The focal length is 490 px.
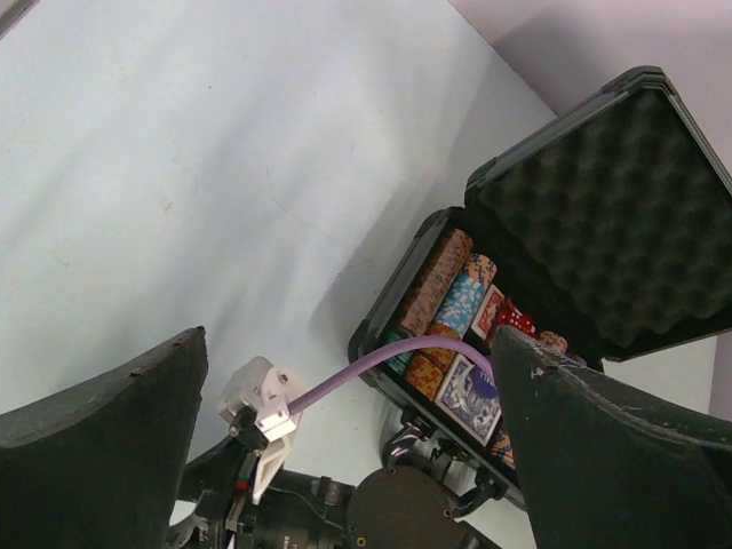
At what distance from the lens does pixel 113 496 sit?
0.292 ft

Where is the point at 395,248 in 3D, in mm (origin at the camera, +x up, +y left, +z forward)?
(29, -32, 557)

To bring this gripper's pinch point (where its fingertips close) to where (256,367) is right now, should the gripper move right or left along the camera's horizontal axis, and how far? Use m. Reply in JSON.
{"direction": "left", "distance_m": 0.061}

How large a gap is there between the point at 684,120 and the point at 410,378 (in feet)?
1.12

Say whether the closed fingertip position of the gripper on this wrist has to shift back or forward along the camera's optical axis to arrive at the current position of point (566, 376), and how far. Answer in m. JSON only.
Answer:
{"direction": "back", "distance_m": 0.050}

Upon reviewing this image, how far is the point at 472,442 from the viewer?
1.741 feet

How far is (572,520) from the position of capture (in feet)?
0.31

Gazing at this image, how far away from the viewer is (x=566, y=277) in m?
0.60

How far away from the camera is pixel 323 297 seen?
49.9 cm

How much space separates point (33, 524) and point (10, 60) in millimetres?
439

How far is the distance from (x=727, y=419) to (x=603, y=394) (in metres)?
1.03

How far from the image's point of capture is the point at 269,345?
460 millimetres

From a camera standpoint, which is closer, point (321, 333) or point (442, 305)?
point (321, 333)

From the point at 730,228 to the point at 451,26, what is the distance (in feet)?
1.35

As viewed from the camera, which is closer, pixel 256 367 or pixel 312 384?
pixel 256 367

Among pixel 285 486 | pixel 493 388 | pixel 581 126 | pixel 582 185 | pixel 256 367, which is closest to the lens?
pixel 256 367

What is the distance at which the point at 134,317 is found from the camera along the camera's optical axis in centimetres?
40.0

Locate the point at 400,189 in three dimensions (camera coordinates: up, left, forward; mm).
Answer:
(99, -40, 573)

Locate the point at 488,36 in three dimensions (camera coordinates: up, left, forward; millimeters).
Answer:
(343, -176, 709)

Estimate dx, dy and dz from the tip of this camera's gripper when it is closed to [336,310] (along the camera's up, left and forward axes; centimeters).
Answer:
(-1.8, 2.5, 35.6)

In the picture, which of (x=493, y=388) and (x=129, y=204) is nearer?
(x=129, y=204)

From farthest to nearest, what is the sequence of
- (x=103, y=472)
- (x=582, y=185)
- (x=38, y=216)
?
1. (x=582, y=185)
2. (x=38, y=216)
3. (x=103, y=472)

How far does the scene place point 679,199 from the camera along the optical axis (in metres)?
0.49

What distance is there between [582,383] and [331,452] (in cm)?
42.0

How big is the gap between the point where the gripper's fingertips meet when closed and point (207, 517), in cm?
19.4

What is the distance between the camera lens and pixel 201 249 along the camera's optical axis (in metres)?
0.44

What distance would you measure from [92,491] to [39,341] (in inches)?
13.58
